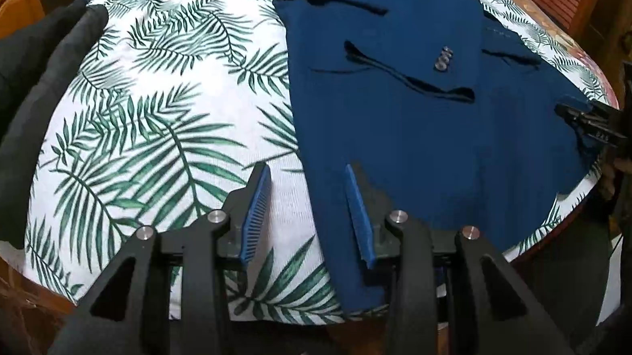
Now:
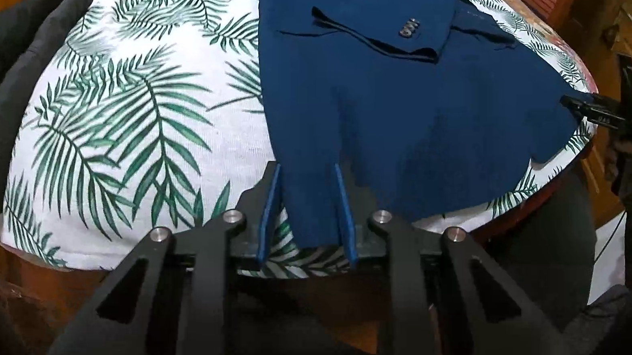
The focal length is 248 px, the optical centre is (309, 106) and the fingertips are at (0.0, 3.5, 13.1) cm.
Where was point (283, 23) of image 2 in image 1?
[314, 59]
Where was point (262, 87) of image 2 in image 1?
[297, 139]
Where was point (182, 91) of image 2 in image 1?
[213, 147]
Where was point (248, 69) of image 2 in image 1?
[281, 115]
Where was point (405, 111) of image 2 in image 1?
[446, 165]
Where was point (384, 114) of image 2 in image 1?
[426, 170]
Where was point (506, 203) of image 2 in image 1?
[532, 239]
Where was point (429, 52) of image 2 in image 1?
[468, 93]
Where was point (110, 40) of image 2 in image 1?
[128, 71]
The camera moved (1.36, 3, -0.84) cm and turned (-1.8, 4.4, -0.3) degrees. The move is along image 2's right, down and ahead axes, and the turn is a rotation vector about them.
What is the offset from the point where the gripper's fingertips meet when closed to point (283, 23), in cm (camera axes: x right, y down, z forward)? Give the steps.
In image 1: (314, 59)
Lens distortion: too large to triangulate
Depth by eye ≈ 23.1 cm
Right of the camera ≈ -2.6 cm
Down from the camera ≈ -8.0 cm
Offset = (right, down, depth) - fingertips = (-2.6, -8.0, 23.1) - (0.0, 3.5, 13.1) = (-2.6, -11.5, 10.0) cm
Between the fingers? no
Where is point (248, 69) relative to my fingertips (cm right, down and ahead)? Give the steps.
In image 1: (281, 115)
Lens distortion: small
Without the rotation = (281, 115) rotated by (1.8, -4.4, 0.3) degrees = (262, 107)
Disparity in y = 107 - 69 = 38 px
Pixels from centre = 107 - 106 = 1 px
Depth = (focal length · move down - pixels from centre · move ahead) / disparity = (248 · 3 - 1 · (-0.84)) / 38 = (744 - (-0.84)) / 38 = 744.84 / 38 = 19.6 cm
Right of the camera ≈ -5.0 cm
Down from the camera ≈ -3.0 cm
Offset = (right, down, depth) - fingertips = (-5.0, -3.0, 19.6) - (0.0, 3.5, 13.1) = (-5.0, -6.5, 6.5) cm
Between the fingers? no
